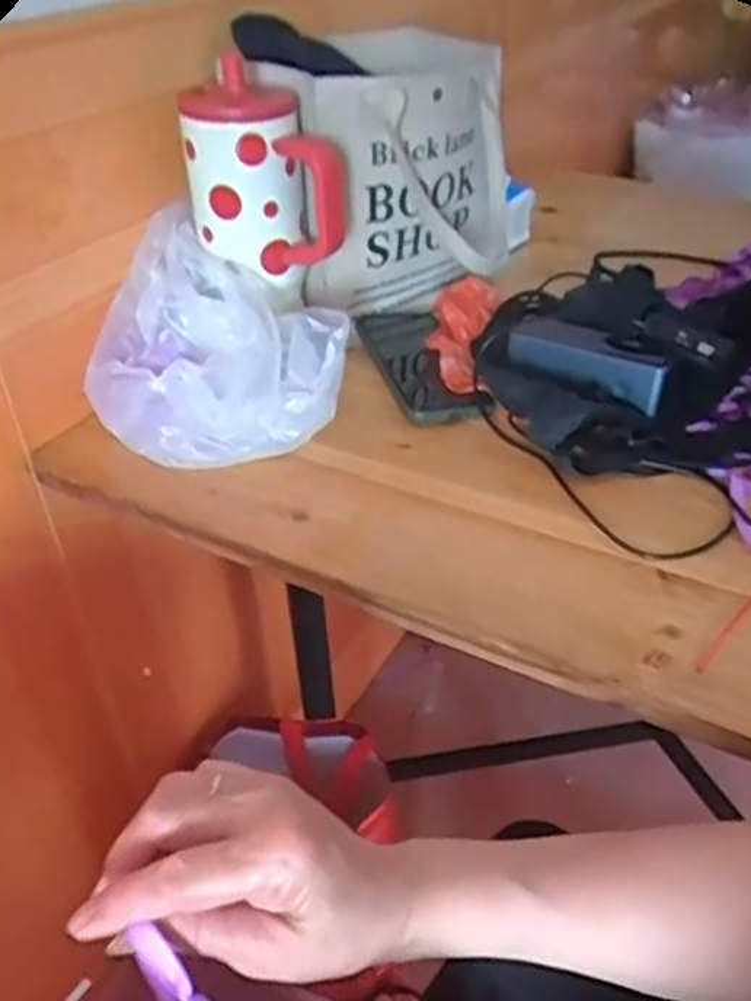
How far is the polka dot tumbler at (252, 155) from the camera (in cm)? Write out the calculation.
Edge pixels: (233, 50), (235, 263)
Physical size: about 16.3 cm
Size in the image = sqrt((235 - 233)^2 + (263 - 50)^2) = 213 px
Focal length: about 860 px
Depth = focal length * physical size / size in the image = 860 * 16.3 / 213 = 65.8 cm
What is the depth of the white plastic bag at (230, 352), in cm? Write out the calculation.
Edge pixels: (122, 281), (328, 424)
Physical size: about 18.7 cm
Size in the image = sqrt((328 - 122)^2 + (424 - 281)^2) = 251 px
Depth = focal length * physical size / size in the image = 860 * 18.7 / 251 = 64.1 cm
